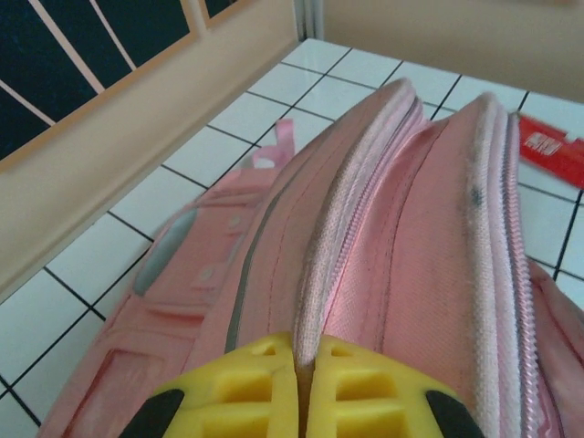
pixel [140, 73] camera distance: 19.2 inches
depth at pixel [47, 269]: 17.2 inches
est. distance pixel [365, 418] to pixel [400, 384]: 0.4 inches
